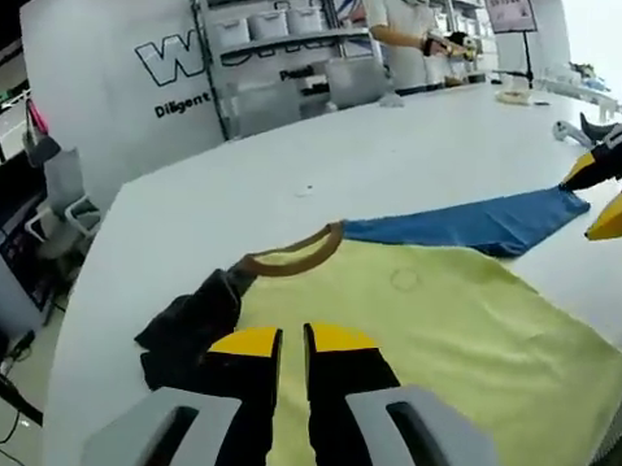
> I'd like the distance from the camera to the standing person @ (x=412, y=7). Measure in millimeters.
The standing person @ (x=412, y=7) sits about 1088 mm away.
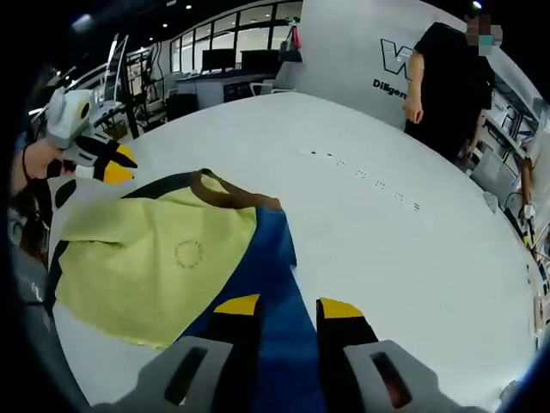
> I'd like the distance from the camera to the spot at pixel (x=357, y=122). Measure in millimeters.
The spot at pixel (x=357, y=122) sits about 566 mm away.
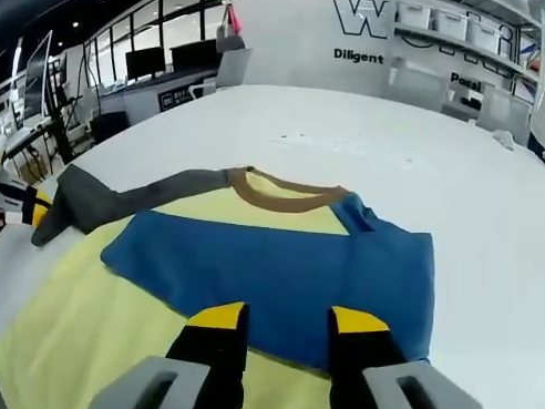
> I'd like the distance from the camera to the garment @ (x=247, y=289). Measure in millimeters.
The garment @ (x=247, y=289) sits about 168 mm away.
